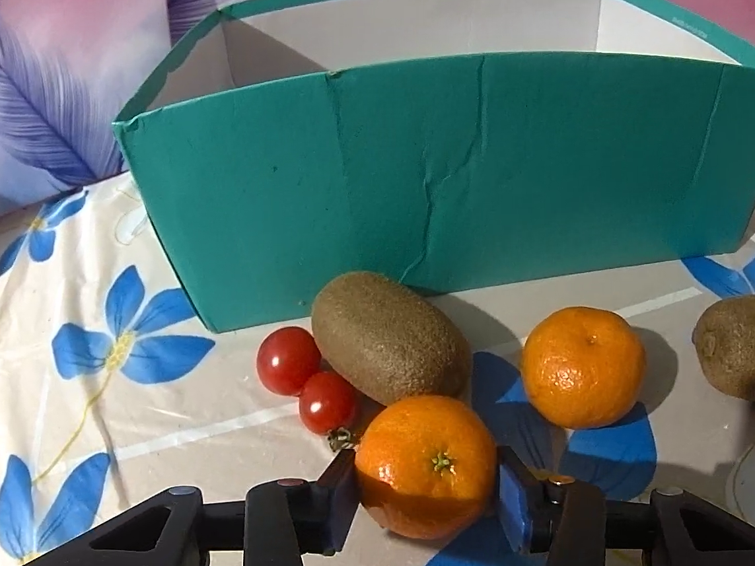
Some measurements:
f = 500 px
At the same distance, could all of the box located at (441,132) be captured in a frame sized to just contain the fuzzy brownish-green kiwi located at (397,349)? no
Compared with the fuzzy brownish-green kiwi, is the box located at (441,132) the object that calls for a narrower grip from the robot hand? no
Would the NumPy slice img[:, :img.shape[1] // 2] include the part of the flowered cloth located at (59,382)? yes
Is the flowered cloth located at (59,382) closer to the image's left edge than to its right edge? yes
